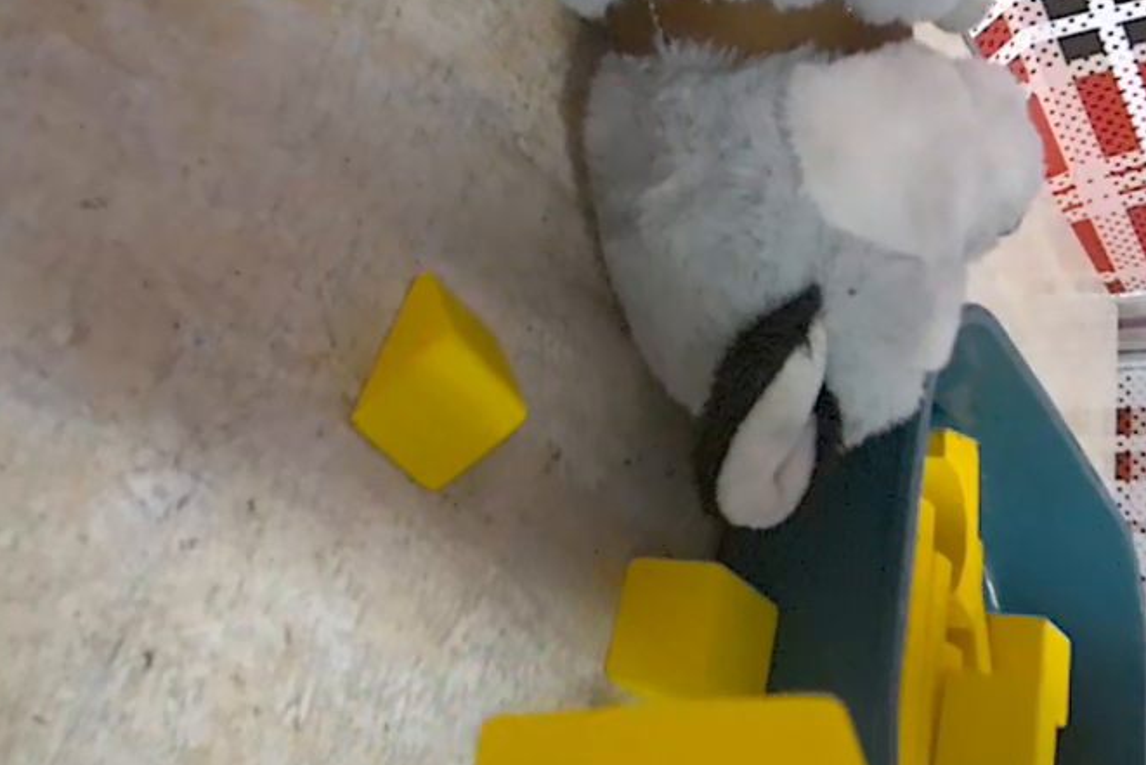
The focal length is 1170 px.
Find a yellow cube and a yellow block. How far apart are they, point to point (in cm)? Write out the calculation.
Yellow cube: at (689, 618), depth ≈ 28.9 cm
Yellow block: at (434, 417), depth ≈ 24.3 cm
Difference across the image ≈ 7.6 cm
Depth difference = 28.9 − 24.3 = 4.6 cm
Straight-line distance = √(difference across the image² + depth difference²) = √(7.6² + 4.6²) = 8.9 cm
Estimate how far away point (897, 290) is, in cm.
26.0
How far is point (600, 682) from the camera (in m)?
0.292
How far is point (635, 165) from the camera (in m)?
0.269
